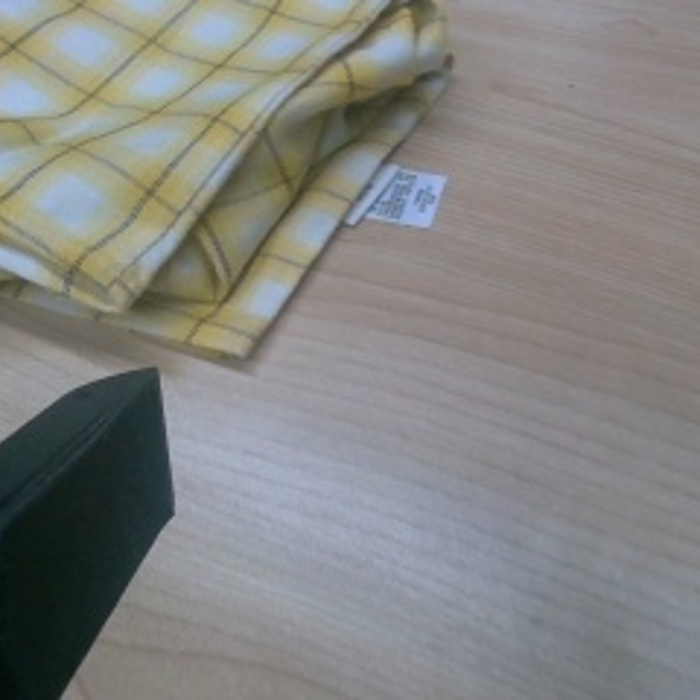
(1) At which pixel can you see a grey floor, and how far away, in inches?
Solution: This photo doesn't show any grey floor.
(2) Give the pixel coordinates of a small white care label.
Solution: column 401, row 196
